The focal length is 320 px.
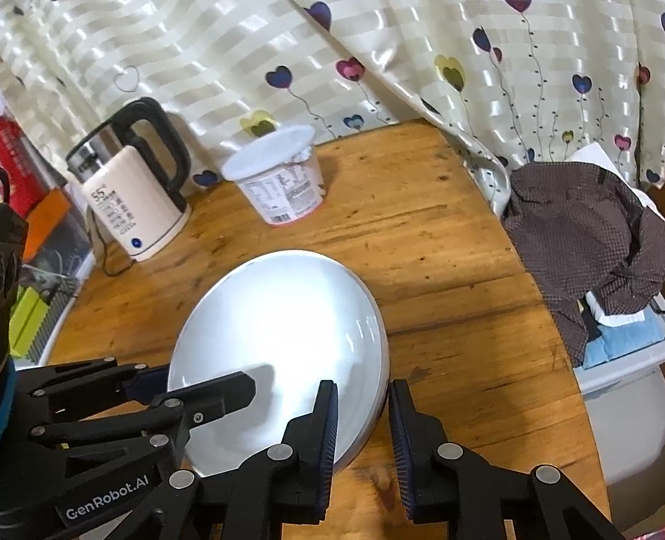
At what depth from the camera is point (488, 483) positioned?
55mm

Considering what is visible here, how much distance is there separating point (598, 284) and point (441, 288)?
0.41 metres

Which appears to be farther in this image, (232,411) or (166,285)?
(166,285)

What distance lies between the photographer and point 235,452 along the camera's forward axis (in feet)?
0.43

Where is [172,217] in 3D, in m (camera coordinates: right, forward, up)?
(-0.270, 0.493, 0.094)

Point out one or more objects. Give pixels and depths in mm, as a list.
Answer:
- plastic bin (632, 364): 376 mm
- brown checked cloth (590, 234): 408 mm
- heart-print curtain (359, 30): 367 mm

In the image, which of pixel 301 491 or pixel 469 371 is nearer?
pixel 301 491

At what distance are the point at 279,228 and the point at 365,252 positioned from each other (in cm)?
13.3

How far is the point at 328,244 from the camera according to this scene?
0.33 m

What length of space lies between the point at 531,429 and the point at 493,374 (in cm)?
4.6

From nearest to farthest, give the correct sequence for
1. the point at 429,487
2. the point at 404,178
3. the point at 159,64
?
the point at 429,487 < the point at 404,178 < the point at 159,64

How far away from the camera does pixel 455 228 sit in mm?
286

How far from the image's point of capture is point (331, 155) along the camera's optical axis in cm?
49.3

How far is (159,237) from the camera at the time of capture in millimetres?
482

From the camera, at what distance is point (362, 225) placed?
335 millimetres

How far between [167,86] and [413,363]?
0.58m

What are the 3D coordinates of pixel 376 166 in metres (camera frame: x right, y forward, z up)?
(0.057, 0.420, 0.142)

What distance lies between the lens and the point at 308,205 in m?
0.37
